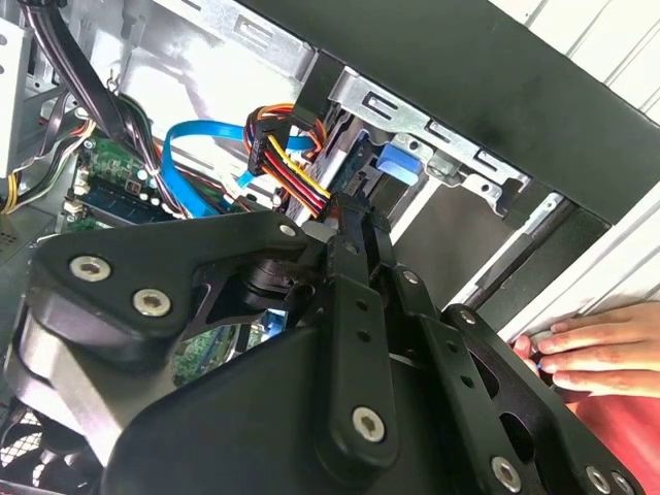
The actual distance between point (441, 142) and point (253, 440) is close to 121 mm.
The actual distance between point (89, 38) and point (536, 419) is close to 276 mm.
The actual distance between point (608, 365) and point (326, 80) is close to 385 mm.
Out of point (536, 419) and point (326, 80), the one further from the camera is point (326, 80).
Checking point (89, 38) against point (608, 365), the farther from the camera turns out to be point (608, 365).
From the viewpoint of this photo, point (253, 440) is 62 mm away.
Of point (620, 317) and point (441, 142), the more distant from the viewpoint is point (620, 317).
